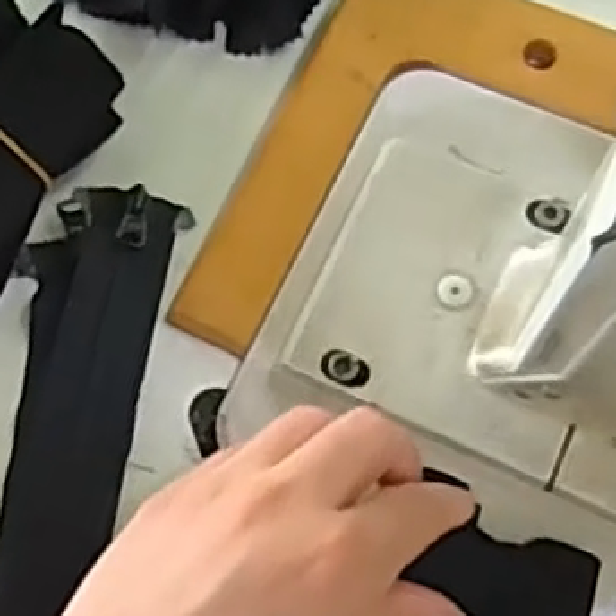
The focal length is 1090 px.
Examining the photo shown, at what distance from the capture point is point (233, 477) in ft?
1.02

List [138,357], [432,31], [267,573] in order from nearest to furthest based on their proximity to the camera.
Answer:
1. [267,573]
2. [138,357]
3. [432,31]

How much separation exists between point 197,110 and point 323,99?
58 millimetres

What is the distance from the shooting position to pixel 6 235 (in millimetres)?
413

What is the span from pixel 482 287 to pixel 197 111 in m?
0.15

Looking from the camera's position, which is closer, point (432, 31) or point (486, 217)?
point (486, 217)

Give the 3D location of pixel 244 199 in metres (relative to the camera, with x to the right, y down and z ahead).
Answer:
(-0.025, -0.043, 0.433)

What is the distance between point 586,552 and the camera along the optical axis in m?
0.37

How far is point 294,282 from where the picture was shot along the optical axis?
415mm

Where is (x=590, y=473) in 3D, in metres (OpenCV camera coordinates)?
(0.095, 0.056, 0.375)

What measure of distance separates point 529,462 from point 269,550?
0.12 m

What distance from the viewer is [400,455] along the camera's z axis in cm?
33.6

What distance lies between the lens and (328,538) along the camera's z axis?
0.28m

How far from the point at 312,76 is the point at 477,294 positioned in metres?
0.12

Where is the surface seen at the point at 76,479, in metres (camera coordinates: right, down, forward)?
(-0.081, 0.060, 0.382)

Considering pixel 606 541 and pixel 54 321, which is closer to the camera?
pixel 606 541

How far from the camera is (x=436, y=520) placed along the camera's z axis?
32.7cm

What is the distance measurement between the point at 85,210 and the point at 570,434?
0.662ft

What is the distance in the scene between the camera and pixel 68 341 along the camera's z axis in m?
0.41

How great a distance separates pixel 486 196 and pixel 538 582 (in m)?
0.14

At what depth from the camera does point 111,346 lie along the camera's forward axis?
40.6 cm

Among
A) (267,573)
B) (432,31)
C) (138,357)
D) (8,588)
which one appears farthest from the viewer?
(432,31)
